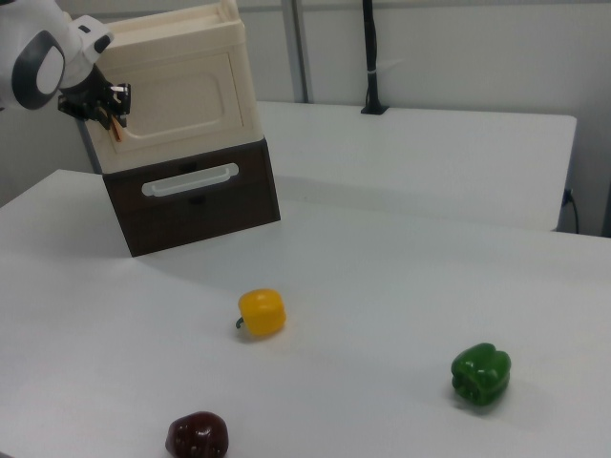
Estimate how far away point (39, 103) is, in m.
0.84
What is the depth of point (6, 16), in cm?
78.9
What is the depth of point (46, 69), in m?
0.82
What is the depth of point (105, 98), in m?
1.04
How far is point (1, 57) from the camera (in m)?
0.79
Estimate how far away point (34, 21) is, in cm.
81.3
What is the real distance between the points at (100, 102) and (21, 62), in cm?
23.8
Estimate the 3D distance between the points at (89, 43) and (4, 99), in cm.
17.8
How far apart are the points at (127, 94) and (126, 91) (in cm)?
0.8
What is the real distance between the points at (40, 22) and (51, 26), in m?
0.02
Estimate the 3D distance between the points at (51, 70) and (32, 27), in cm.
6.1
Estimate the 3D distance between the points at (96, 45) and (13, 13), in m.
0.16
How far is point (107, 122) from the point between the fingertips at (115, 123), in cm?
1.6
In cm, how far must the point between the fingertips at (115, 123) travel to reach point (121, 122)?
2.7
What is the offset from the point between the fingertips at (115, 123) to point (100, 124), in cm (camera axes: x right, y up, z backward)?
-2.4, -0.5, 1.6
